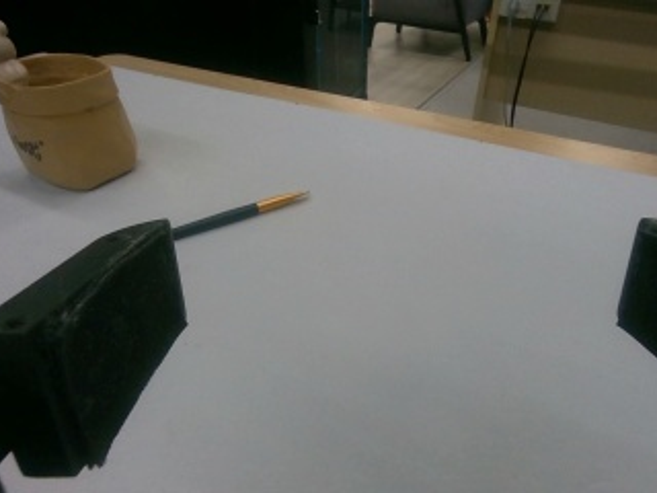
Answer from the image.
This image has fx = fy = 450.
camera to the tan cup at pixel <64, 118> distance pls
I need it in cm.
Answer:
About 29.4 centimetres.
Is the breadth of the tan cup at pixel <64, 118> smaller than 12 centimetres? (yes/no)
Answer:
Yes
